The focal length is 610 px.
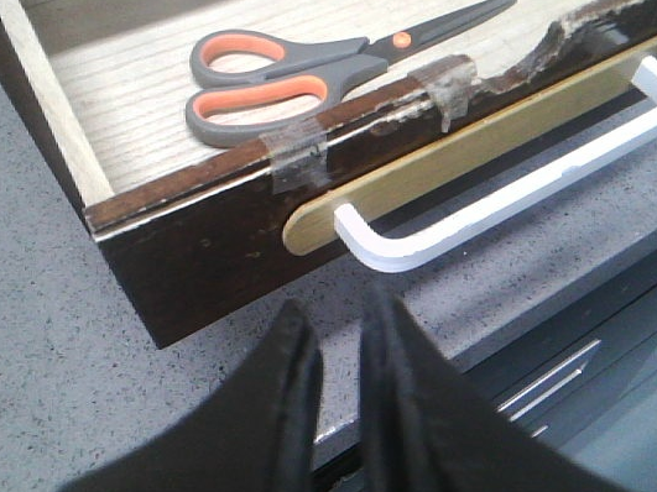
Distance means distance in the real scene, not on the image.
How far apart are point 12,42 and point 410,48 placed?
0.180 m

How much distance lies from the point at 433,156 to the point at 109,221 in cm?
11.4

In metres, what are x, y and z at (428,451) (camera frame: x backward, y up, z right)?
(-0.069, -0.023, 0.011)

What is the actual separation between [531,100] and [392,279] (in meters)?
0.165

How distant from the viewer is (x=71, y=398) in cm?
34.0

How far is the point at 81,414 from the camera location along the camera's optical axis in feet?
1.096

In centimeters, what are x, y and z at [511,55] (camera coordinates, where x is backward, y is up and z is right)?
(-30.4, 9.8, 9.4)

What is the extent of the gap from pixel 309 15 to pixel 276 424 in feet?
0.969

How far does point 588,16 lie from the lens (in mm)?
215

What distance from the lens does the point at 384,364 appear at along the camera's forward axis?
95mm

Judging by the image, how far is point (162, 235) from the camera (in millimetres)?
182

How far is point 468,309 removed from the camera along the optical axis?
14.03 inches

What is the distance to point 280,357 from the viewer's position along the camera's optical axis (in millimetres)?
95

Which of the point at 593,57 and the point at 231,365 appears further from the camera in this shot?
the point at 231,365

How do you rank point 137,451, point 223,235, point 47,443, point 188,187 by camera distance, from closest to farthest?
point 137,451
point 188,187
point 223,235
point 47,443

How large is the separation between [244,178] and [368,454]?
102 mm

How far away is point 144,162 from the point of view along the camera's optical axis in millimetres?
274

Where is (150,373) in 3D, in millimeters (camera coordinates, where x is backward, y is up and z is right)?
(-345, -70, -98)

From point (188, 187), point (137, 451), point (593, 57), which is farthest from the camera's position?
point (593, 57)

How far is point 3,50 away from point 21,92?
24 mm

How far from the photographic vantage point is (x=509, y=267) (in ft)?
1.214

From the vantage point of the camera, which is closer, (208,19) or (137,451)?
(137,451)

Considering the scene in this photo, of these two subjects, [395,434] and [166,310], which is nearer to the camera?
[395,434]
